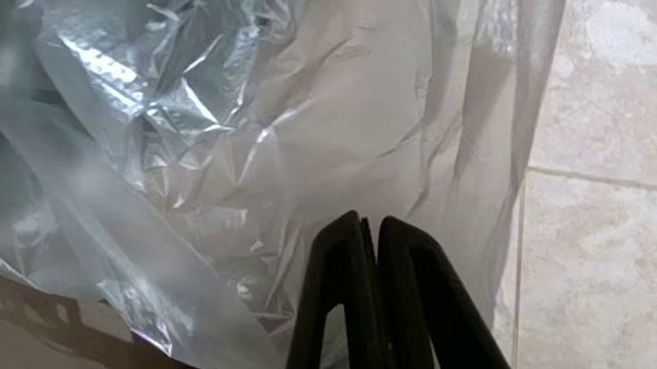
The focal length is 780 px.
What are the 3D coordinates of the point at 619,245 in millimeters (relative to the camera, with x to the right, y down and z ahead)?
(172, 37, 462)

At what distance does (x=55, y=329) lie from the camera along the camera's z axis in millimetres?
873

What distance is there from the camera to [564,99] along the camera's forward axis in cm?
41.9

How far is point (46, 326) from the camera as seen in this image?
87.3 centimetres

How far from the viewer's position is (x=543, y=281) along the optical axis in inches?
19.88

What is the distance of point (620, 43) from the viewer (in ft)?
1.28

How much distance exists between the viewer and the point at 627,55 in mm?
391

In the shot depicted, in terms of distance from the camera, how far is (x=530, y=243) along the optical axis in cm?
48.9

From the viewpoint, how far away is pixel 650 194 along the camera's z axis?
1.413 ft

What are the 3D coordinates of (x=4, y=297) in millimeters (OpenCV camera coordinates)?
(-374, 130, 878)

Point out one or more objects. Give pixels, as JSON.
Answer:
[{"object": "film", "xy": [149, 76]}]

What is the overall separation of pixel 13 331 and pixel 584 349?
0.69 m
